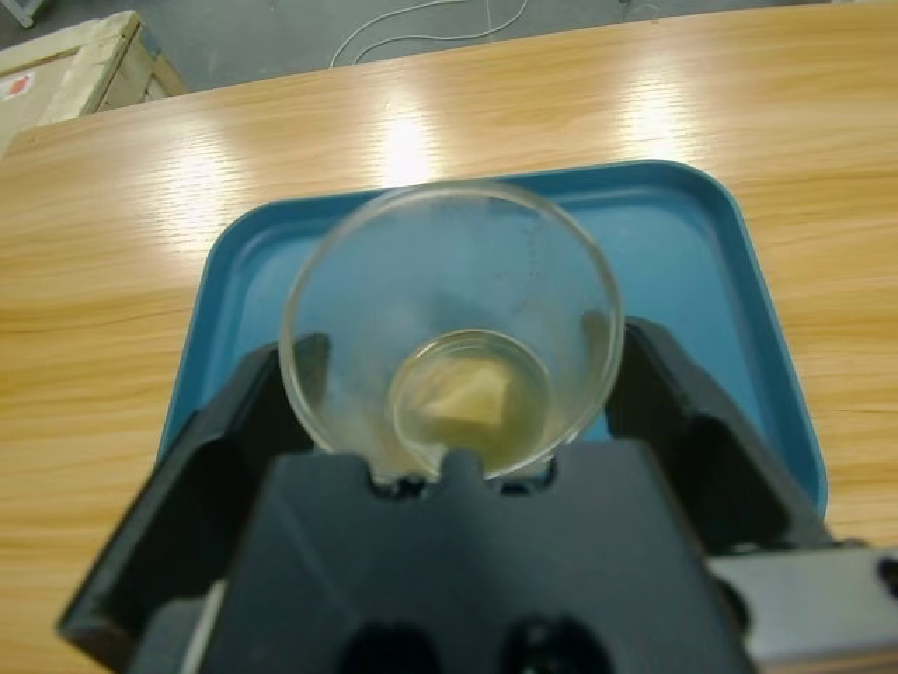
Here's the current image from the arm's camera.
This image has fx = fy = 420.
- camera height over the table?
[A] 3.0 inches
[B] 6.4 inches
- B
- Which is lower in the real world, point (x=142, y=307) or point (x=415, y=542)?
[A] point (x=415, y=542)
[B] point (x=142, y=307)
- B
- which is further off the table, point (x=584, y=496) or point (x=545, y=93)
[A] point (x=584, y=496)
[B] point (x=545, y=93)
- A
